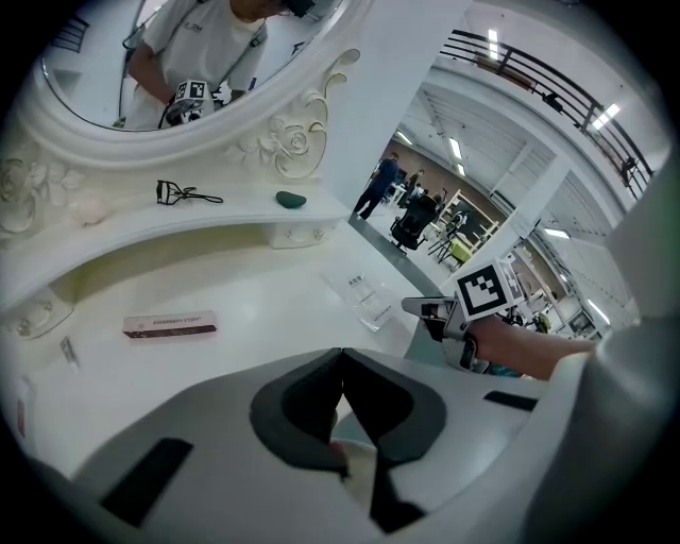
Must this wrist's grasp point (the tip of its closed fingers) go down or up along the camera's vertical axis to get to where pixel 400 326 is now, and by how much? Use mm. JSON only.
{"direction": "down", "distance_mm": 62}

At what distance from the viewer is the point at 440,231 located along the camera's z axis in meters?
4.123

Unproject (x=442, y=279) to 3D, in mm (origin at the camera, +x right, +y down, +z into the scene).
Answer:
(2203, 185, 3119)

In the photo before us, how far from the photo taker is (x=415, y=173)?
4199mm

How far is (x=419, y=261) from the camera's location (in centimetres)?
314.6

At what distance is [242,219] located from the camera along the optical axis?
20.8 centimetres

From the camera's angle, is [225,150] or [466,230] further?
[466,230]

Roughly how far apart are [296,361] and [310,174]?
0.394 meters

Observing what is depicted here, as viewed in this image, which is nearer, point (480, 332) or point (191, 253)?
point (480, 332)

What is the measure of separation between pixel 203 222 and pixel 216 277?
0.090 meters

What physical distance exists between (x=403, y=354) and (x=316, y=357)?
245 mm

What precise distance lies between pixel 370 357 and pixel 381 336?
0.211 metres

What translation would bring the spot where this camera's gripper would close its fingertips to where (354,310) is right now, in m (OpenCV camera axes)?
(0.018, 0.020, 0.184)

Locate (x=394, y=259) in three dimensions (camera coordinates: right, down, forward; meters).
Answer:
(0.887, -0.190, 2.531)

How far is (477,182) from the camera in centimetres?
354.4

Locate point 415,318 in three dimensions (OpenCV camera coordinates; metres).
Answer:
(0.179, 0.111, 0.352)

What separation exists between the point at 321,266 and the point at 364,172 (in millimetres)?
438

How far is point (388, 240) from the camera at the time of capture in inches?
114.05

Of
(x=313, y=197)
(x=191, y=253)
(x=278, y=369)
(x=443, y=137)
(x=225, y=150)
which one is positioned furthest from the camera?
(x=443, y=137)

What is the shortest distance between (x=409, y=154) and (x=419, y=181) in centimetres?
92.8

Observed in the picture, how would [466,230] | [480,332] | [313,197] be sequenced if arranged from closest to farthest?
1. [480,332]
2. [313,197]
3. [466,230]

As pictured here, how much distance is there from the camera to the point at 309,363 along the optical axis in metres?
0.082

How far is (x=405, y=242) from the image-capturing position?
266.7 centimetres

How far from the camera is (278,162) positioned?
10.91 inches

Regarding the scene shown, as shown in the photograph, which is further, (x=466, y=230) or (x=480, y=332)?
(x=466, y=230)

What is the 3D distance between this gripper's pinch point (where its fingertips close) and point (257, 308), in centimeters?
17.0

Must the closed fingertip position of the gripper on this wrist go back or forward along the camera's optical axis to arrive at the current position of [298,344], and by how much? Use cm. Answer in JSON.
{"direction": "forward", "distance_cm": 10.0}
